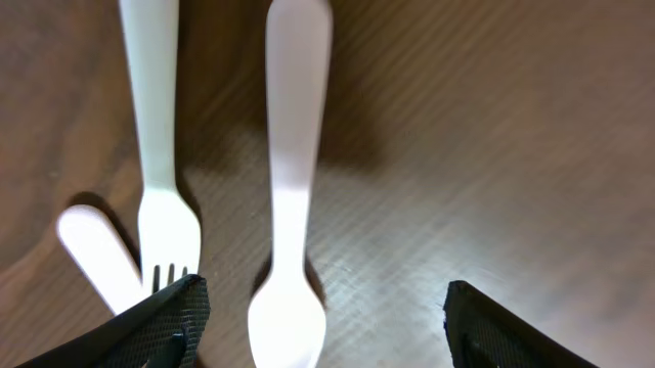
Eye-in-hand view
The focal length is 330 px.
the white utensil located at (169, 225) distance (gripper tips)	7.8 centimeters.
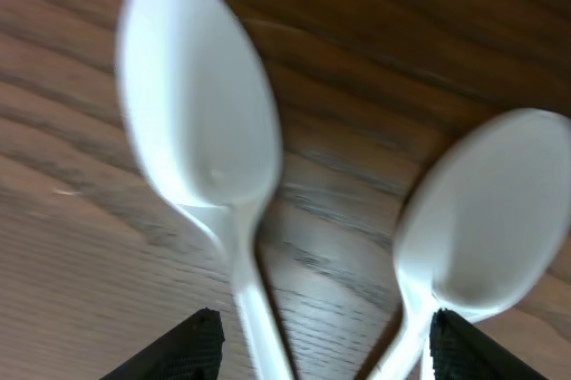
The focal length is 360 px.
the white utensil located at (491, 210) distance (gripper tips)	5.5 centimeters.
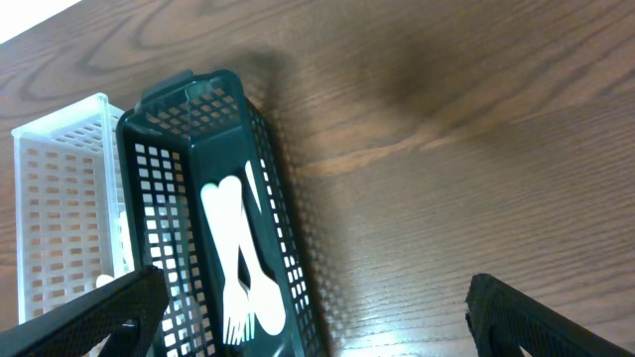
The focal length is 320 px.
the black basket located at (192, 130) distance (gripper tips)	27.8 centimeters.
